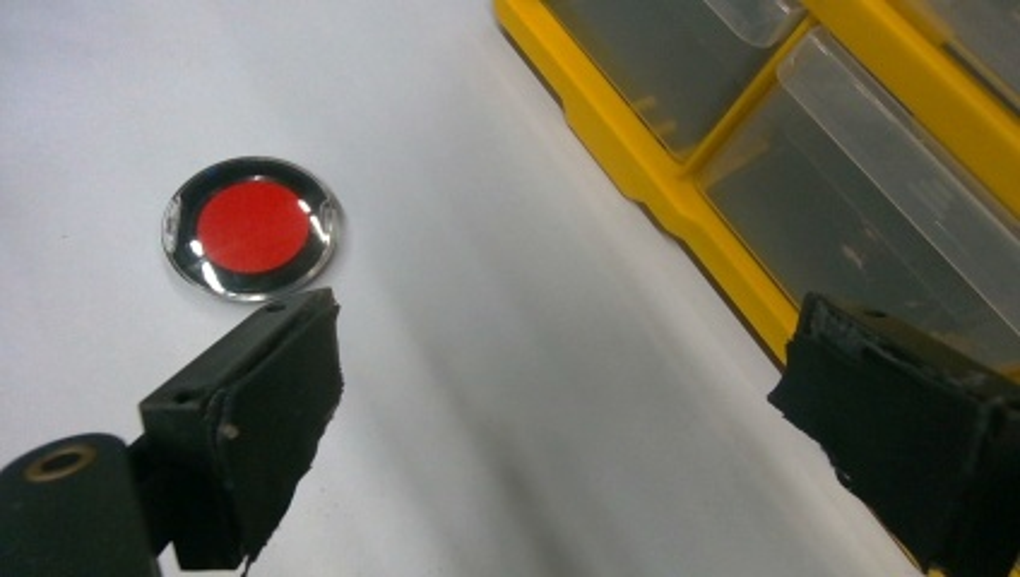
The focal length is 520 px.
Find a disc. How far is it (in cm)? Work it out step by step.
Position in the image: (253, 227)
Edges: (164, 228), (335, 228)
Span in pixels = 335 - 164 = 171 px
Real span: about 6.2 cm
Depth = focal length * real span / span in pixels = 520 * 6.2 / 171 = 18.9 cm
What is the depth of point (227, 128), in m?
0.22
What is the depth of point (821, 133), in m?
0.17
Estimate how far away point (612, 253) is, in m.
0.23
